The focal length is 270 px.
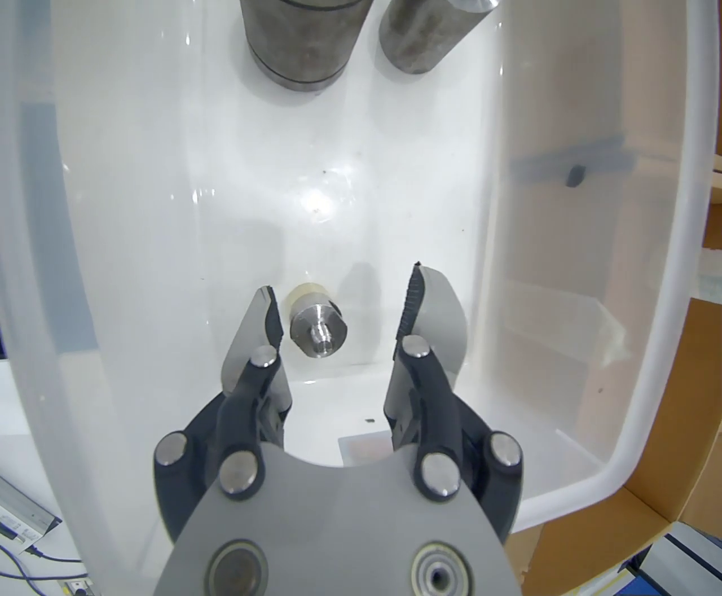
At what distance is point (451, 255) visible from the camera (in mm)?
175

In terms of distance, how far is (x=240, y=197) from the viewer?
142 mm

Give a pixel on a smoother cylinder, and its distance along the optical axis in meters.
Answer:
[432, 34], 0.108 meters

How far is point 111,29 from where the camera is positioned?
109 millimetres

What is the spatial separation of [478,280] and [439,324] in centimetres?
10.0

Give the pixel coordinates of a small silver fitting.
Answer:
(317, 329)

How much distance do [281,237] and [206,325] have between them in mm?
65

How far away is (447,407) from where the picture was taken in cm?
7.1

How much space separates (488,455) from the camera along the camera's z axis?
0.06 metres

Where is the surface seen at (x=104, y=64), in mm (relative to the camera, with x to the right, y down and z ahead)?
(-109, -101, 112)

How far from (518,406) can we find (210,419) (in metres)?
0.17

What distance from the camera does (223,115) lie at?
0.13 m

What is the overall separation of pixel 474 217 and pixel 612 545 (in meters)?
0.35

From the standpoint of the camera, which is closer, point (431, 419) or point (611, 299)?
point (431, 419)

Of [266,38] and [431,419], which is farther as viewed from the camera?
[266,38]

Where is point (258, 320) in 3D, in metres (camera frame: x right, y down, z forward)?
(-0.034, 0.012, 0.102)

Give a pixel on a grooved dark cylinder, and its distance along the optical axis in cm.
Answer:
[302,44], 9.6 cm

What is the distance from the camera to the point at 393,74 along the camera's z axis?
0.14m

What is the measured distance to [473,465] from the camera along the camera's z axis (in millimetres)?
66

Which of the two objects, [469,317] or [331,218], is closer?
[331,218]
